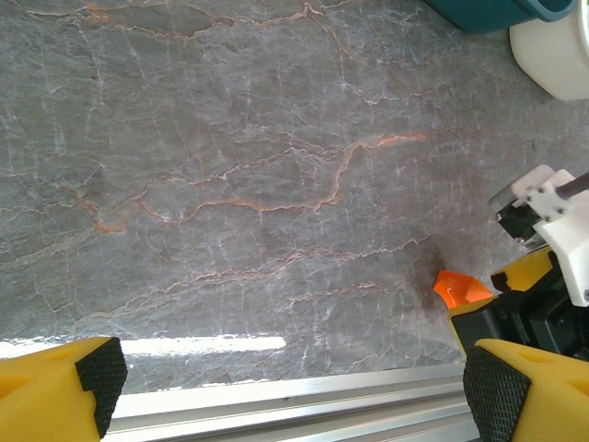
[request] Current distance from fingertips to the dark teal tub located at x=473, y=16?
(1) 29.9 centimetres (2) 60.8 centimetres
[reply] 1
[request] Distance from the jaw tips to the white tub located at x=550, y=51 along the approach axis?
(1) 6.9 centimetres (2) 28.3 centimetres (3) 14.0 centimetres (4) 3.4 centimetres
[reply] 2
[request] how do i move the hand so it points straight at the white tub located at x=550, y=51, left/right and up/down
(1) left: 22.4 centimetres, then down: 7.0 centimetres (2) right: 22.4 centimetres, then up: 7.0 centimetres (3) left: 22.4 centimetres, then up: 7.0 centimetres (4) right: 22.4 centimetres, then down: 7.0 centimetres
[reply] 2
